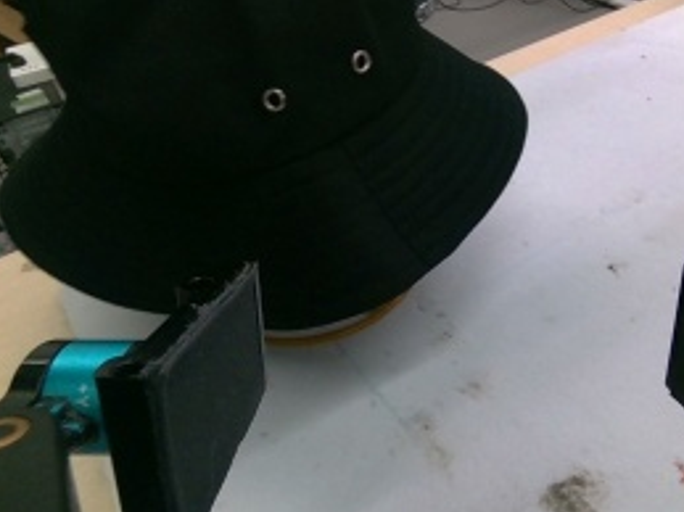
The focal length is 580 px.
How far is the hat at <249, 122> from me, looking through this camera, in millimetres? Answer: 224 mm
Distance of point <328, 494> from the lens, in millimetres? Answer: 275 mm
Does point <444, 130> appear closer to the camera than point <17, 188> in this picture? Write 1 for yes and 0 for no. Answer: 1
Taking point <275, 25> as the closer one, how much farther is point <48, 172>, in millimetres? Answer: 72 mm
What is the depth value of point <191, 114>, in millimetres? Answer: 224 mm
